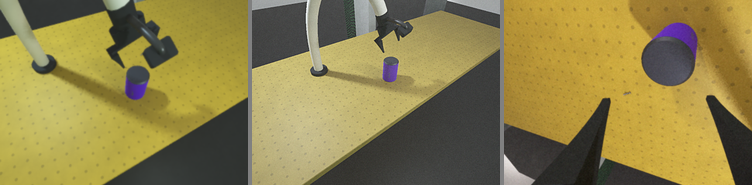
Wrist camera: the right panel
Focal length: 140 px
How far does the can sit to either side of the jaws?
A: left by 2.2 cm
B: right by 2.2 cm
B
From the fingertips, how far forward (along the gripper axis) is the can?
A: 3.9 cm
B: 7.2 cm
B
